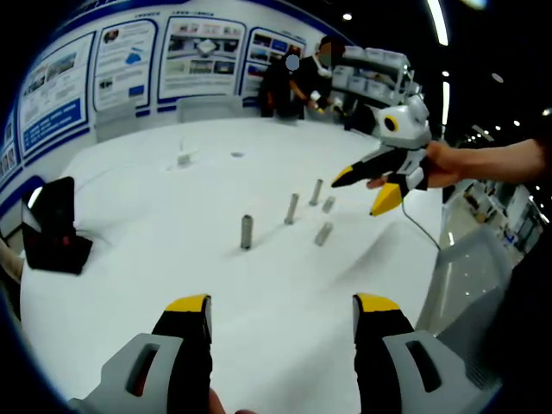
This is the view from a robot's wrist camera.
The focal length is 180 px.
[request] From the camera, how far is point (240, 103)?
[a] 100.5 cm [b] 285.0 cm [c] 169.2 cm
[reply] a
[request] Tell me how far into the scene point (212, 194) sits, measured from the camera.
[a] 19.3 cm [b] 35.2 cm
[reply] b
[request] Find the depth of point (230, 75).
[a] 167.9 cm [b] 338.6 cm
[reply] a
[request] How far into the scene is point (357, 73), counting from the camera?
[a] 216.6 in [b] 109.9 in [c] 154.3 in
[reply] b
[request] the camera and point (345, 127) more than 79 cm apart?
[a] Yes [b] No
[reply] a
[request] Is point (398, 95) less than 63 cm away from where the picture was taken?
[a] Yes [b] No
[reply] b
